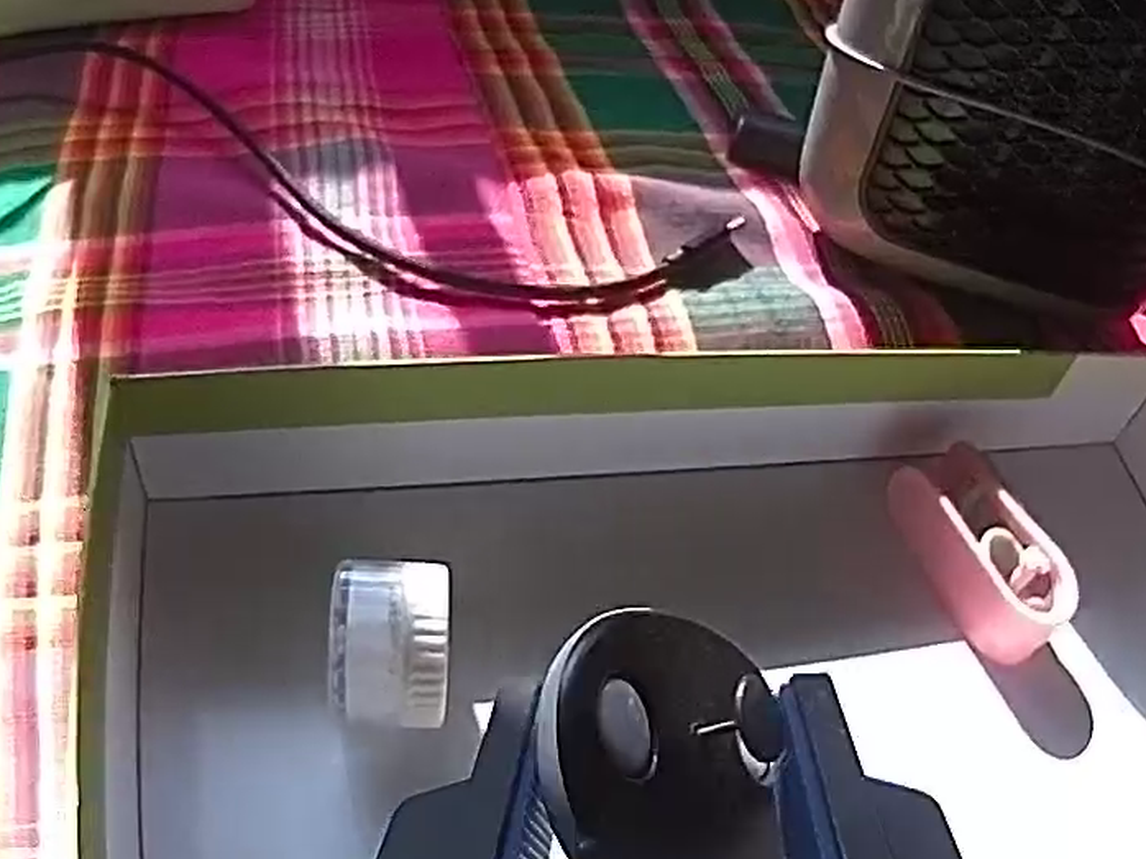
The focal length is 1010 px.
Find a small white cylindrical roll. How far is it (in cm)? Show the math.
Pixel: (389, 643)
Opposite edges: (387, 730), (391, 560)
Span in the image = √((391 - 387)² + (730 - 560)²) = 170 px
True span ≈ 2.7 cm
Distance = focal length × true span / span in the image = 1010 × 2.7 / 170 = 16.0 cm
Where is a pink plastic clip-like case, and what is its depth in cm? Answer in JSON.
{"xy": [989, 570], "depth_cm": 19.8}
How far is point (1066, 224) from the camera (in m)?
0.251
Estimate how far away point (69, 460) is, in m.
0.183
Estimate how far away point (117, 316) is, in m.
0.209
